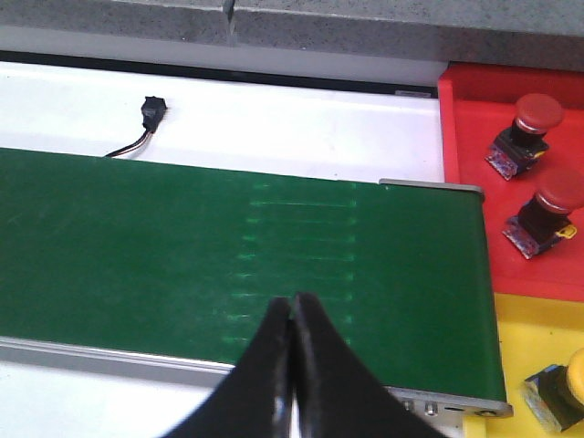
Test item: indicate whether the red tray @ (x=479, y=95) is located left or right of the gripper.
right
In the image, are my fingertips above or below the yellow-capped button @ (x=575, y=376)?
above
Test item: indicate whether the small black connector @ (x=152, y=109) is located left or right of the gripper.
left
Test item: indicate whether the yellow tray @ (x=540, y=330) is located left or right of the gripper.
right
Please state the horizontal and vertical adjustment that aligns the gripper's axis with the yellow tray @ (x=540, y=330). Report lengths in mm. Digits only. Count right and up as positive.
[187, -137]
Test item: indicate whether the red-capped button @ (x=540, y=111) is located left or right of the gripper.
right
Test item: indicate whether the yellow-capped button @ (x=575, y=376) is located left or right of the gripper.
right
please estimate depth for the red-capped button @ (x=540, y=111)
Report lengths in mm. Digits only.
366
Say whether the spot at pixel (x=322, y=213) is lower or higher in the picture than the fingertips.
higher
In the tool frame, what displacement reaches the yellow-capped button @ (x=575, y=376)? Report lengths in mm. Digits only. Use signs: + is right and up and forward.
[161, -111, 113]
